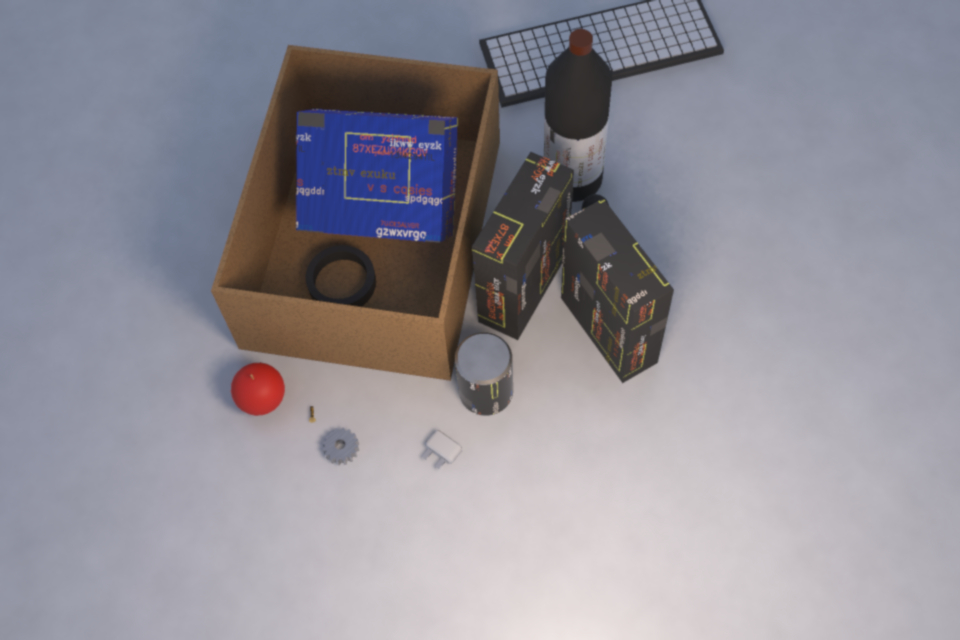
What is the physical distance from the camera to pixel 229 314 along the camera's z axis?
161.2 centimetres

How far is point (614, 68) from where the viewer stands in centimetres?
188.9

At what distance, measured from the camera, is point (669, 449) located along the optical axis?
1621mm

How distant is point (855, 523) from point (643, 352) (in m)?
0.344

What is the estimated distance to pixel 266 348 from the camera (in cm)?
169.0

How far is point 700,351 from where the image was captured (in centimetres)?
168.4

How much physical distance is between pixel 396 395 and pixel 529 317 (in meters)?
0.213

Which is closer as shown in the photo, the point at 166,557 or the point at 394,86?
the point at 166,557

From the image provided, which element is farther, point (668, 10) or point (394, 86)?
point (668, 10)

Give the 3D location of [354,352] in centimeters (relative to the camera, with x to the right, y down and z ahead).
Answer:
(-16.8, 4.4, 165.0)

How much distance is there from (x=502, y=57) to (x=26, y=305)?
797 mm

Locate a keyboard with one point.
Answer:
(616, 39)

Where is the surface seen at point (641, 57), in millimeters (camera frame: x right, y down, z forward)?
(249, -404, 1897)

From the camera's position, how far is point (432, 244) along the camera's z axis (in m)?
1.773

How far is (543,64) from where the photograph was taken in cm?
189.7

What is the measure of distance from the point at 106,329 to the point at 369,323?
16.57 inches

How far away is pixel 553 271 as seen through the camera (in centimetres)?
172.2

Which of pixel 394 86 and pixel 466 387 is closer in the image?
pixel 466 387
